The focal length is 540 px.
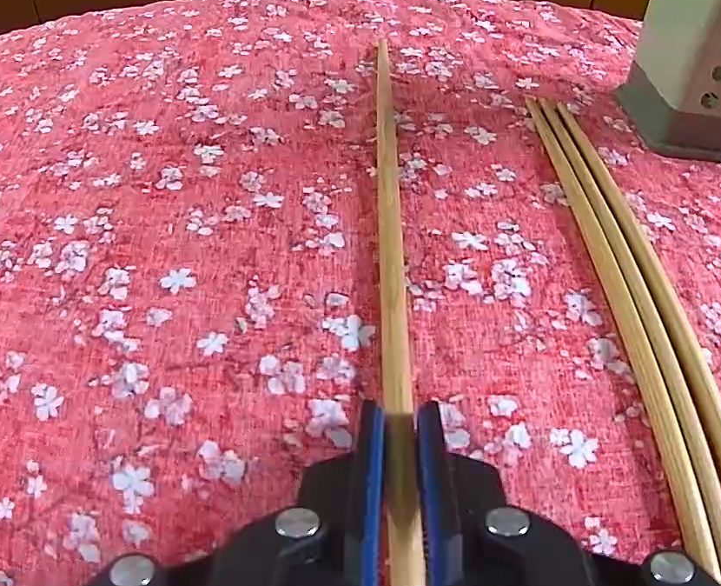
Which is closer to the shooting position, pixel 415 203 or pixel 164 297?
pixel 164 297

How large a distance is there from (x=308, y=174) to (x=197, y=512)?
122 mm

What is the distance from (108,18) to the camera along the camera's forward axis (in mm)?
296

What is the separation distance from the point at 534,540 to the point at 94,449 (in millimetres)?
109

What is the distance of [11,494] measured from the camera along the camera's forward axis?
11.4 centimetres

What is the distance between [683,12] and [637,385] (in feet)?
0.50

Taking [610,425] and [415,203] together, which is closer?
[610,425]

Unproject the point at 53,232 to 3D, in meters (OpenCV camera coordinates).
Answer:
(-0.113, -0.022, 0.172)

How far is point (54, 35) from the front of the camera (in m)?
0.29

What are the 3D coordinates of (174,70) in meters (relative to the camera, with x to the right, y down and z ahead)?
(-0.095, -0.111, 0.241)

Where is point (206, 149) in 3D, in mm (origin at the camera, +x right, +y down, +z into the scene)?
(-61, -56, 200)

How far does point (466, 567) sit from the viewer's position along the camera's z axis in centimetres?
7.1

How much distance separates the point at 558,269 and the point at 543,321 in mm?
22

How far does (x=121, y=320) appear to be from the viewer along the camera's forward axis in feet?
0.49

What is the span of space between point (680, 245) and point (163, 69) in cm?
24.9

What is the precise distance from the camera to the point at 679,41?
0.568 ft

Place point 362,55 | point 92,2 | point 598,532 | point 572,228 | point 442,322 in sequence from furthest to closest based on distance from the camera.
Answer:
1. point 92,2
2. point 362,55
3. point 572,228
4. point 442,322
5. point 598,532

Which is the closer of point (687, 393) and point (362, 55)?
point (687, 393)

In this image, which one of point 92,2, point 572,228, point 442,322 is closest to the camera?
point 442,322

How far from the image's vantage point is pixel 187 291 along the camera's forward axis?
0.16 metres

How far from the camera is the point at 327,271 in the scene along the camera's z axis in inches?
6.30

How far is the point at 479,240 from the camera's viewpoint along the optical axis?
168 mm

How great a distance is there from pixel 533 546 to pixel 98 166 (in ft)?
0.67
